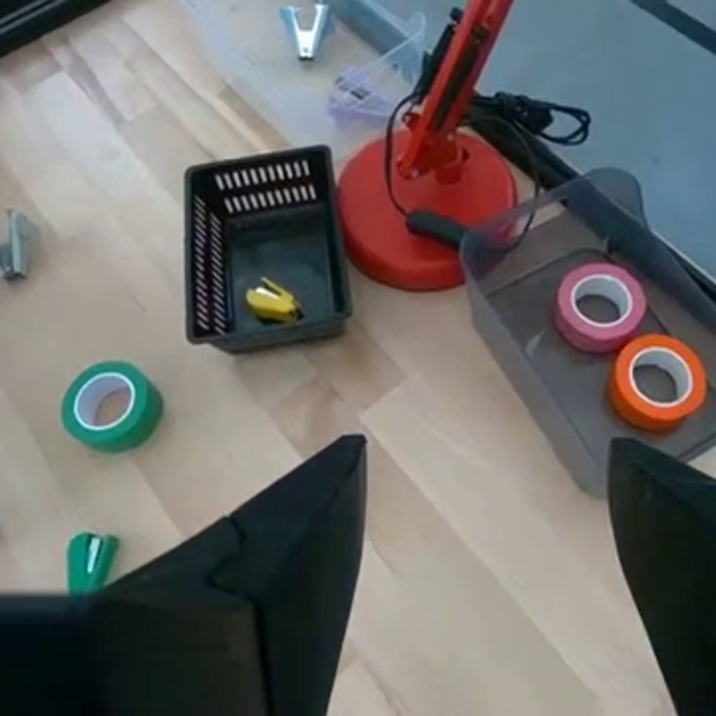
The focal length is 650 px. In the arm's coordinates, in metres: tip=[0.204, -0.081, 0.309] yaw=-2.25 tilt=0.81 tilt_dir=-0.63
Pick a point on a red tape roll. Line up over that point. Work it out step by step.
Red tape roll: pixel (601, 279)
Going straight down, the gripper lands at: (480, 614)
Offset right in the picture ≈ 0.094 m
Offset up in the picture ≈ 0.225 m
Picture right, in the arm's axes = (cos(yaw), sin(yaw)) = (cos(-2.25), sin(-2.25)) = (-0.628, -0.778)
Picture up, in the arm's axes = (-sin(yaw), cos(yaw)) = (0.778, -0.628)
Move = offset right · picture right + offset up · picture up = 0.094 · (-0.628, -0.778) + 0.225 · (0.778, -0.628) = (0.116, -0.214) m
Goal = tip + move = (0.204, -0.081) + (0.116, -0.214) = (0.320, -0.295) m
Length of the move = √(0.116² + (-0.214)²) = 0.243 m
Already lined up (within 0.02 m)? 0.243 ≥ 0.02, so no
